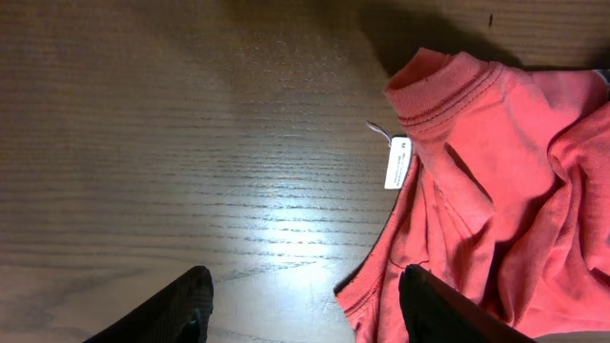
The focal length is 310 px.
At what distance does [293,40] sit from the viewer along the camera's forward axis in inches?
6.08

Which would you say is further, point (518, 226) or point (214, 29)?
point (518, 226)

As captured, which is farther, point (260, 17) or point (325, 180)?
point (325, 180)

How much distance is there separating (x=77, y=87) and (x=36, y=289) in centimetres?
13.3

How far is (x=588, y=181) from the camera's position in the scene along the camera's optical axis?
157 mm

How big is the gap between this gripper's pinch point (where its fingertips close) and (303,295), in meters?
0.126

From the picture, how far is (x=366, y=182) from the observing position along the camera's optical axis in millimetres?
186

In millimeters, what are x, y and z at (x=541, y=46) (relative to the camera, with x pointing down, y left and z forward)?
(-68, -127, 166)

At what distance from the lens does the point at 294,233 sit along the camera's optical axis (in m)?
0.193

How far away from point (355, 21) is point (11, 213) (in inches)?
8.51

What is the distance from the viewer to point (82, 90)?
15.4cm

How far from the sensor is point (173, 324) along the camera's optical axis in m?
0.069

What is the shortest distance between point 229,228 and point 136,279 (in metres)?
0.071

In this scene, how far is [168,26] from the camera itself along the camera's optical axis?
0.484 ft

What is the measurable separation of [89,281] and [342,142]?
0.591ft

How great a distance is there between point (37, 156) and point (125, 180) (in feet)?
0.147

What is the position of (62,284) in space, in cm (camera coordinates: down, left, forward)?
(7.0, 15.4, 19.2)

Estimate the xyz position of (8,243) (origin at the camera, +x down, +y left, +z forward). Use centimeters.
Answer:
(4.2, 17.5, 17.9)

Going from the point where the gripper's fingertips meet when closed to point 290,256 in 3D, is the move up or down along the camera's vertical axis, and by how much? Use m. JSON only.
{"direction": "down", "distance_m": 0.021}

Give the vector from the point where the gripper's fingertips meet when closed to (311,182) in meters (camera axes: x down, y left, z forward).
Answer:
(-0.028, -0.003, 0.087)

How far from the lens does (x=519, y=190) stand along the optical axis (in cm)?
16.8

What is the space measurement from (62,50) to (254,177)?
11.1cm

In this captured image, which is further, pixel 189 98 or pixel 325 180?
pixel 325 180

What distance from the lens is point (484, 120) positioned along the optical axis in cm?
14.2

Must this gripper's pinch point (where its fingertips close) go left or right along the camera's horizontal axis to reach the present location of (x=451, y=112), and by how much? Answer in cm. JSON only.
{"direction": "right", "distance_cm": 6.0}
